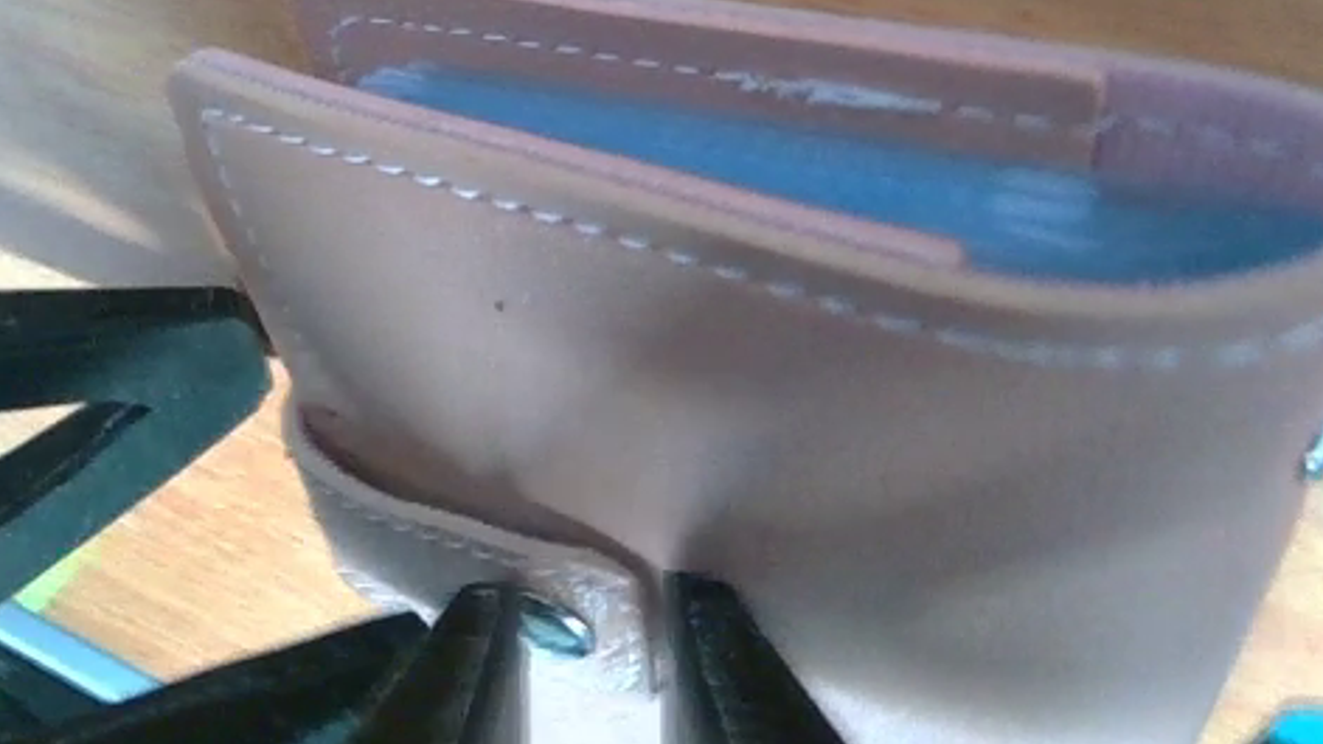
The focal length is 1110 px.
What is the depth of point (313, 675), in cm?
8.5
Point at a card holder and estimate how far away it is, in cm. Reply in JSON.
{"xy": [948, 341], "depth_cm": 5.9}
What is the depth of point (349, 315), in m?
0.087
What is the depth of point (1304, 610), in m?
0.083
